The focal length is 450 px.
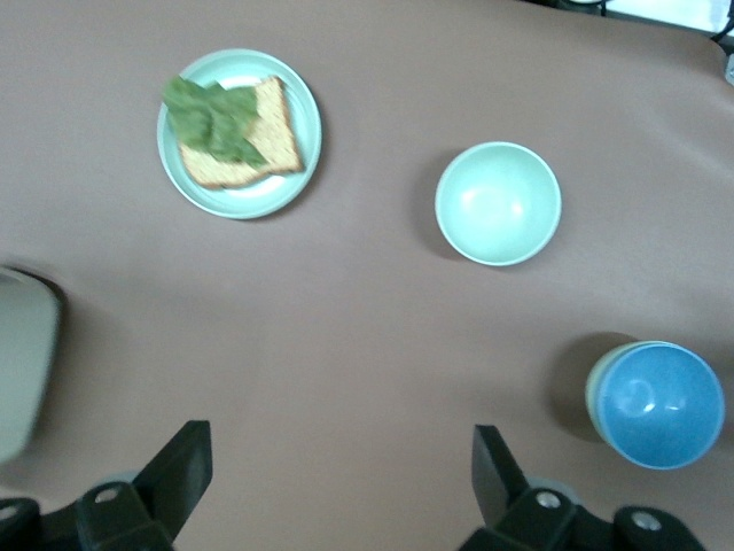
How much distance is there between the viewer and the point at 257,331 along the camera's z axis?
56.8cm

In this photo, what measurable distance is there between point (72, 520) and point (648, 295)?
59.5cm

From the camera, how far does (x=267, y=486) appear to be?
577mm

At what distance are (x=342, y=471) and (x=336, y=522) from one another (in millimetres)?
70

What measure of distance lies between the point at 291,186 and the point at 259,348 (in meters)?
0.21

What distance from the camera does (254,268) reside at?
1.854ft

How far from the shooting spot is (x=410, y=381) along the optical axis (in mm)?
558

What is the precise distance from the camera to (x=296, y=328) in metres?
0.56

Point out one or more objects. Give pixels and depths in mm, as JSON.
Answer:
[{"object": "green bowl", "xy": [595, 396], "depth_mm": 483}]

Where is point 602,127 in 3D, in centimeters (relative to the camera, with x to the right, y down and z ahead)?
(27.8, -18.3, 52.8)

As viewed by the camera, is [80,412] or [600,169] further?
[80,412]

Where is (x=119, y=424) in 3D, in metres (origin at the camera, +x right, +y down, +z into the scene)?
(-0.335, 0.191, 0.588)

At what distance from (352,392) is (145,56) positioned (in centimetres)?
50.2

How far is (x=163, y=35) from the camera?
1.833 feet

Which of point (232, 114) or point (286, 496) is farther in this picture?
point (286, 496)

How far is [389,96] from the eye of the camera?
0.54 metres

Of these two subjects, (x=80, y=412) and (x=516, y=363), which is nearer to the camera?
(x=516, y=363)

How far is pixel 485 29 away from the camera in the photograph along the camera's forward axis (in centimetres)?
53.2
